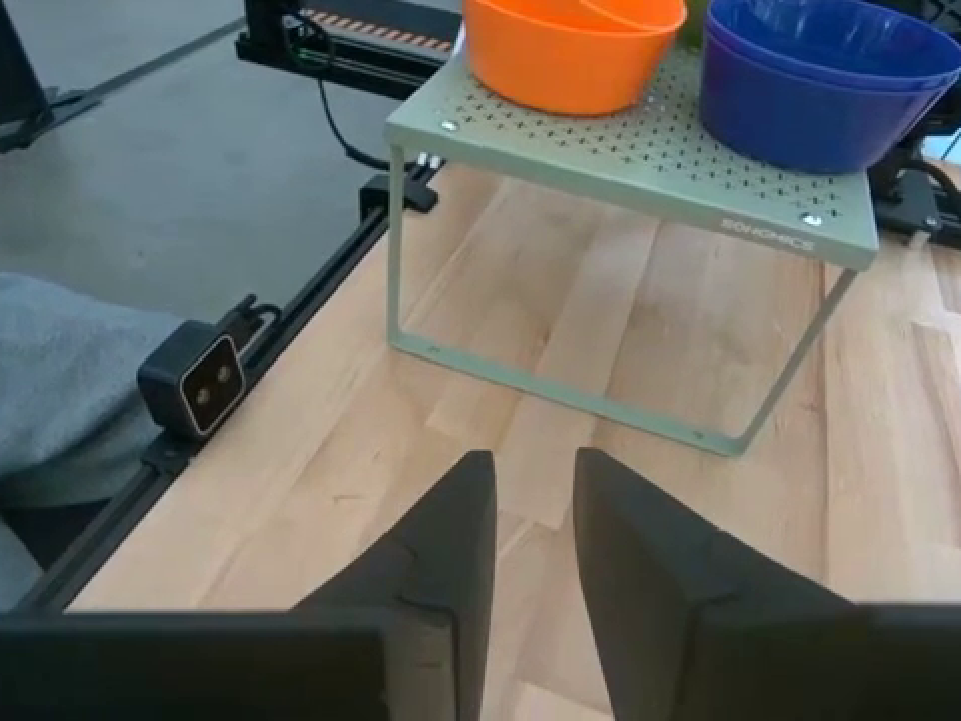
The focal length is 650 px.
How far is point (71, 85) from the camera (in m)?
2.457
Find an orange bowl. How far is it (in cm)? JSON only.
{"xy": [565, 61], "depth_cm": 31.2}
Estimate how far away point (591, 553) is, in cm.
9.4
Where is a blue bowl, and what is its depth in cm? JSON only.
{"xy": [809, 127], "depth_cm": 30.0}
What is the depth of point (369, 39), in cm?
69.8
